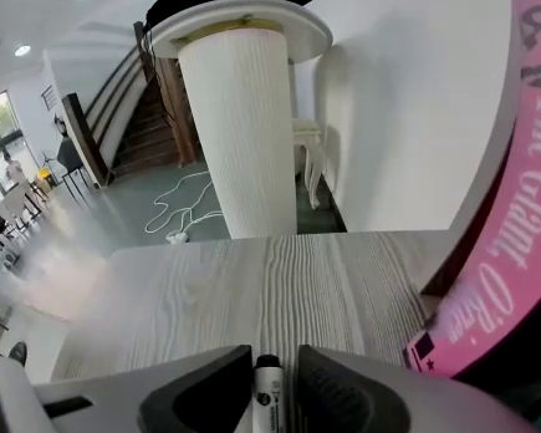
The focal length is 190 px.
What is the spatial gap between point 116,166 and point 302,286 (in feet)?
10.383

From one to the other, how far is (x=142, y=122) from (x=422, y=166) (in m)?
3.388

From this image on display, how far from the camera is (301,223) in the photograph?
928 mm

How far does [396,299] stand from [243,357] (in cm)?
11.4

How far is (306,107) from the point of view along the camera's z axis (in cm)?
148.0

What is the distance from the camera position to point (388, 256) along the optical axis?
0.146 meters

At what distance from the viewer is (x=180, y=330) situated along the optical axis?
11.7 centimetres

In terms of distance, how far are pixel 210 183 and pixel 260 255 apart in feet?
4.593

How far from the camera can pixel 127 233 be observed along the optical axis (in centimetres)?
114.7

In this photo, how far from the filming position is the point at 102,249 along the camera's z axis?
1.069m

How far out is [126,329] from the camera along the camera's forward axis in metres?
0.120

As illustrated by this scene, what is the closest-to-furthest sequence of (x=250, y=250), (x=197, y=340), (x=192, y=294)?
(x=197, y=340)
(x=192, y=294)
(x=250, y=250)

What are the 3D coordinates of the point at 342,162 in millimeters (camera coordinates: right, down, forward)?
(288, -226, 739)

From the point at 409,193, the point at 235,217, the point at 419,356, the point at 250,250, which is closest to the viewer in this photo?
the point at 419,356

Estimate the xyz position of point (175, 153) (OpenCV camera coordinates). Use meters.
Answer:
(-1.091, -0.762, 2.084)

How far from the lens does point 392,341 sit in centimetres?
8.9

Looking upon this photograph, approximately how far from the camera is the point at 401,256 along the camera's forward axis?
144 mm

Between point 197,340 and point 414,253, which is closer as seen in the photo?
point 197,340

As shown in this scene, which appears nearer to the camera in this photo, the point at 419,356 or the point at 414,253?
the point at 419,356

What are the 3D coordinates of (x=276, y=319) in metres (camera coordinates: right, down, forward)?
(0.004, 0.071, 0.117)

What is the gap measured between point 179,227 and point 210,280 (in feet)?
3.395

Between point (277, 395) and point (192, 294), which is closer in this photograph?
point (277, 395)

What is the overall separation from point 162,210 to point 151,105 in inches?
94.97
